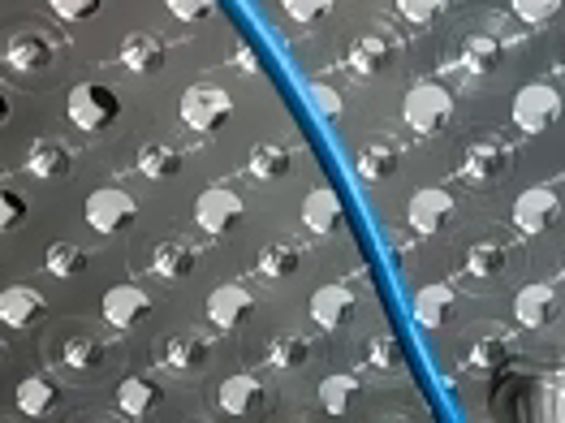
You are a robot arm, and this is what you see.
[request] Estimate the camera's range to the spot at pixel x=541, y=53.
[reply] 9 inches
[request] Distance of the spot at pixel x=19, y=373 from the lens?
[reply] 11 inches
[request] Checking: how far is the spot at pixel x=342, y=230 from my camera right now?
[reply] 10 inches
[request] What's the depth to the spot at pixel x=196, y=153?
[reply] 10 inches
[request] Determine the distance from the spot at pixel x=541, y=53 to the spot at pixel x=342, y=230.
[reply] 2 inches
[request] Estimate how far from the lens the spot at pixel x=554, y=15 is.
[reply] 9 inches
